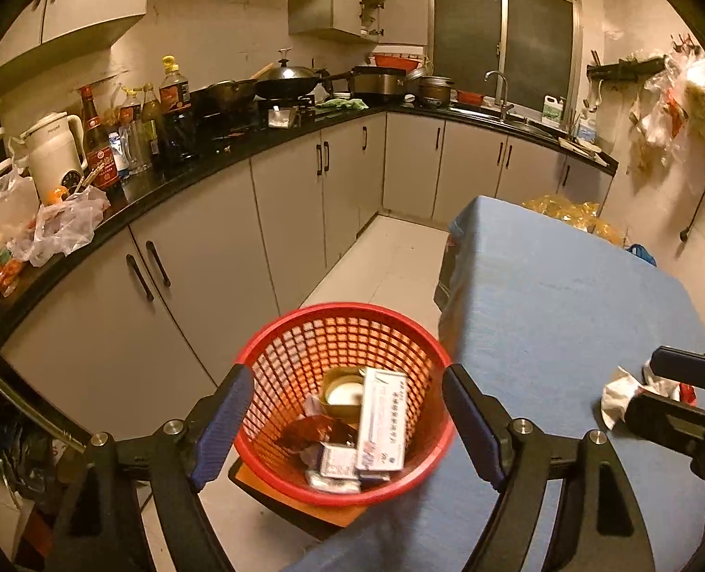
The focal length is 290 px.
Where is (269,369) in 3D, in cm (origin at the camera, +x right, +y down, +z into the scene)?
(-8.8, 8.8, 28.5)

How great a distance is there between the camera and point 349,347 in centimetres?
33.3

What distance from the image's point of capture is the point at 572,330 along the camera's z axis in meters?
0.286

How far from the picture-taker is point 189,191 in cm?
55.6

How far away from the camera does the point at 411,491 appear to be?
0.180m

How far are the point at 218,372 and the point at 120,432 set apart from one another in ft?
1.329

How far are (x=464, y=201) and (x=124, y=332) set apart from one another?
1.771m

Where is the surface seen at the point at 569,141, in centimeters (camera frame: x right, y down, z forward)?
(127.5, -85.3, 115.8)

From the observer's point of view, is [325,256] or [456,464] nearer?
[456,464]

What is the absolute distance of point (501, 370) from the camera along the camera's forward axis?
0.812 ft

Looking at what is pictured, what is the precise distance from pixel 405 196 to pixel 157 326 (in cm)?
162.1

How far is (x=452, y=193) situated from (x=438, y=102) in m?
0.621

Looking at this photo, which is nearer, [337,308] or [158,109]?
[337,308]

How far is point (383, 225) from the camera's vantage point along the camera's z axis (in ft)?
6.077

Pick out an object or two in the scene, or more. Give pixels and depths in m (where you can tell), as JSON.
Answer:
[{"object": "blue-covered table", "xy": [559, 284], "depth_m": 0.353}, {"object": "tape roll", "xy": [345, 393], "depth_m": 0.321}, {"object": "white carton", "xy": [382, 419], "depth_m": 0.260}, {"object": "pale floor aisle", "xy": [396, 256], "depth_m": 1.597}, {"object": "white kettle", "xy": [54, 153]}, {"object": "black L-shaped counter", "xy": [193, 167], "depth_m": 0.539}]

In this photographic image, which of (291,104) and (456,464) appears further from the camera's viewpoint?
(291,104)

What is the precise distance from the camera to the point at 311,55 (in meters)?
1.391

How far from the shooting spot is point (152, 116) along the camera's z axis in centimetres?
50.3
